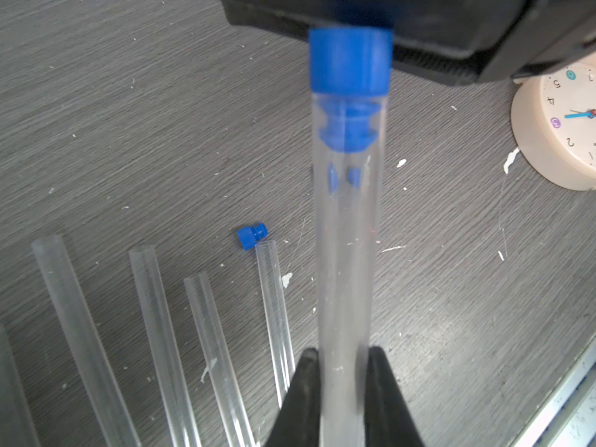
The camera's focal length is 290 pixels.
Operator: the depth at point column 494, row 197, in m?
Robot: 0.248 m.
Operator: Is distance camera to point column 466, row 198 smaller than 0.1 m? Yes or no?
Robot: no
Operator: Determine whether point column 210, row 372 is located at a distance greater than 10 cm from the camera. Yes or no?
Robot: yes
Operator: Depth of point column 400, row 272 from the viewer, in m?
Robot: I'd estimate 0.233 m.
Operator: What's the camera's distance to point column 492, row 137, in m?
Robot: About 0.259 m.
